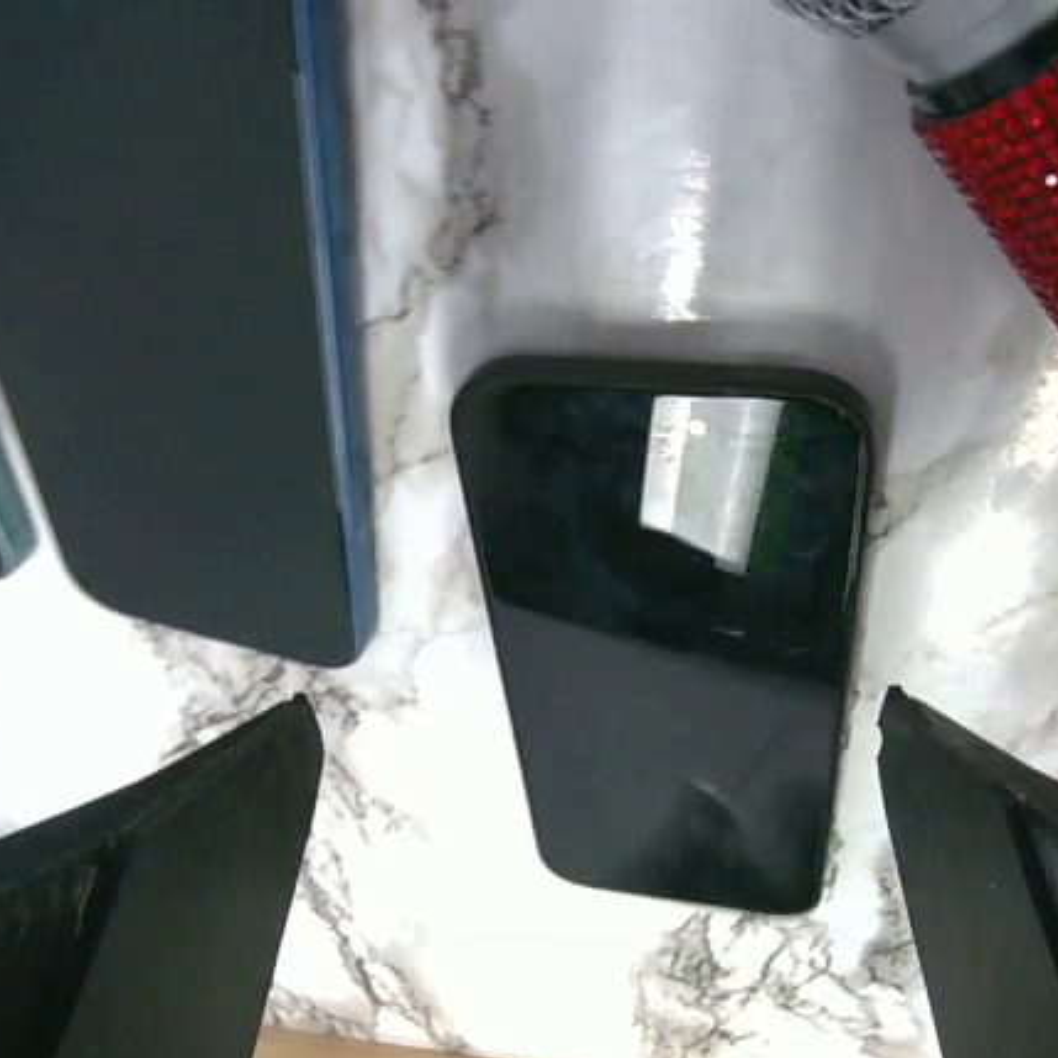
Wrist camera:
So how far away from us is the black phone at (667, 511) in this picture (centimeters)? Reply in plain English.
Along the camera's viewing axis, the black phone at (667, 511) is 17.1 cm out.
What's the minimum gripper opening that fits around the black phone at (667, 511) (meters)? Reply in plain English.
Width-wise, the black phone at (667, 511) comes in at 0.072 m.
